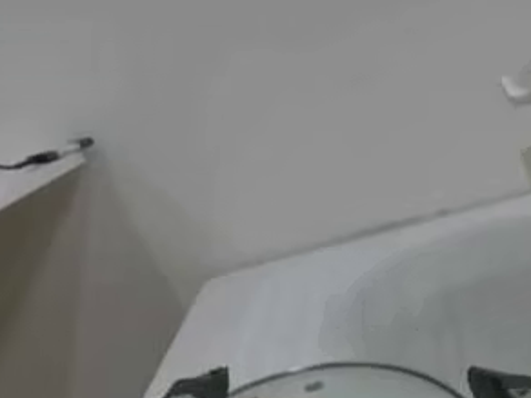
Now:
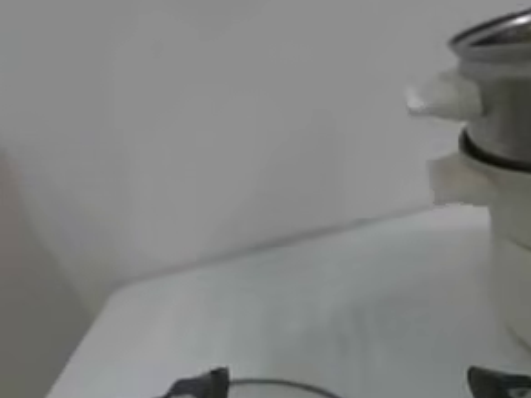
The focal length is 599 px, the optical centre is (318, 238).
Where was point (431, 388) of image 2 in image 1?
[529, 372]
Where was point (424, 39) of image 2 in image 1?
[509, 26]
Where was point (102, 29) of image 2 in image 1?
[195, 32]
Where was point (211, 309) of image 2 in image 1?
[303, 298]
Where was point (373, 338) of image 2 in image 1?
[466, 325]
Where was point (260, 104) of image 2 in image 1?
[345, 98]
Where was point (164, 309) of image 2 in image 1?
[257, 298]
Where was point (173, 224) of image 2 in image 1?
[262, 216]
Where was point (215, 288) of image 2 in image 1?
[304, 277]
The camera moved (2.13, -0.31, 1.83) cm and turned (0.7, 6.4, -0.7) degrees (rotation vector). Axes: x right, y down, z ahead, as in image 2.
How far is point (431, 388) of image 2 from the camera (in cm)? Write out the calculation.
Same point in image 1: (529, 372)
Lens distortion: small
With the camera's turn undone = (529, 372) rotated by (-0.7, -6.4, 0.7) degrees = (455, 377)
Shift in x = 455 − 431 = 24 px
Pixels from centre = 455 − 318 = 137 px
Depth = (focal length × move right − pixels from centre × move ahead) / shift = (599 × 2.13 − 137 × 1.83) / 24 = (1275.87 − 250.71) / 24 = 1025.16 / 24 = 42.7 cm
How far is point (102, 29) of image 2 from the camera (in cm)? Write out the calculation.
Same point in image 1: (195, 32)
Lens distortion: small
With the camera's turn undone = (195, 32) rotated by (-0.7, -6.4, 0.7) degrees = (127, 32)
Shift in x = 127 − 102 = 25 px
Pixels from centre = 127 − 318 = -191 px
Depth = (focal length × move right − pixels from centre × move ahead) / shift = (599 × 2.13 − (-191) × 1.83) / 25 = (1275.87 − (-349.53)) / 25 = 1625.4 / 25 = 65.0 cm
